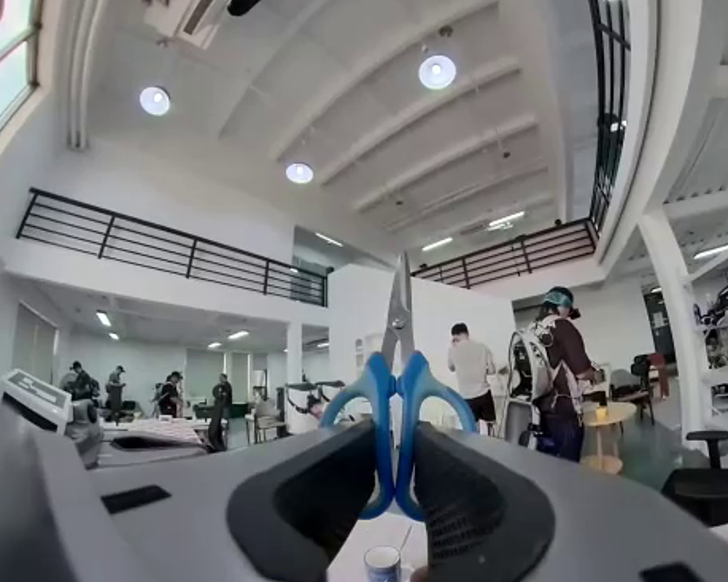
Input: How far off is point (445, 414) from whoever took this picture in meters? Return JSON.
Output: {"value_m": 3.0}
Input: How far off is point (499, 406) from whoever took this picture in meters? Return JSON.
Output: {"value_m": 2.7}
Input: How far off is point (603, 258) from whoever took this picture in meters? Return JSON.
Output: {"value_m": 3.0}
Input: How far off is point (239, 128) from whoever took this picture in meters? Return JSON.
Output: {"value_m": 4.6}
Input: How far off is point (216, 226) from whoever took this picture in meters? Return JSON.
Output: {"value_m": 4.5}
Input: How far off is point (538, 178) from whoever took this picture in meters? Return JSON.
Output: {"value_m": 5.6}
